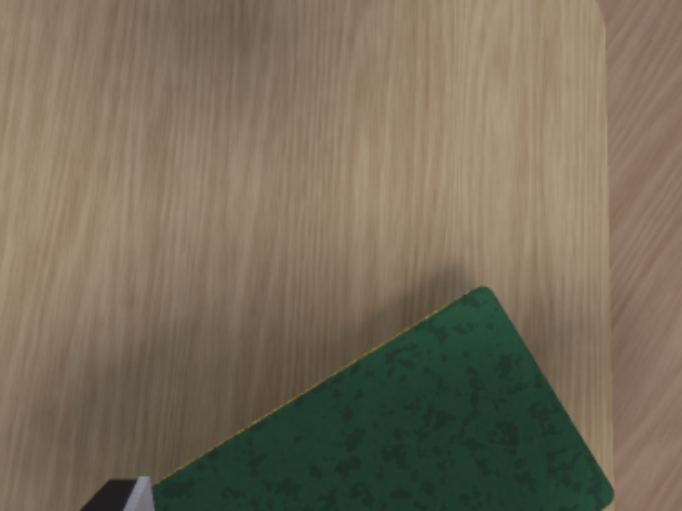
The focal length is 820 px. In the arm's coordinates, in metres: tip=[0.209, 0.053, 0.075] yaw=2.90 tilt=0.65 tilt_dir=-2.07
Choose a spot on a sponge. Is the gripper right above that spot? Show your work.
Sponge: at (384, 490)
Going straight down, the gripper lands at: (403, 470)
Error right in the picture ≈ -0.004 m
Error up in the picture ≈ -0.004 m
Picture right, in the arm's axes = (cos(yaw), sin(yaw)) = (cos(2.90), sin(2.90)) = (-0.971, 0.239)
Picture up, in the arm's axes = (-sin(yaw), cos(yaw)) = (-0.239, -0.971)
Move = error right · picture right + error up · picture up = -0.004 · (-0.971, 0.239) + (-0.004) · (-0.239, -0.971) = (0.005, 0.003) m
New position = tip + move = (0.209, 0.053) + (0.005, 0.003) = (0.214, 0.056) m
Length of the move = √(0.005² + 0.003²) = 0.006 m
Lined up (within 0.02 m)? 0.006 < 0.02, so yes
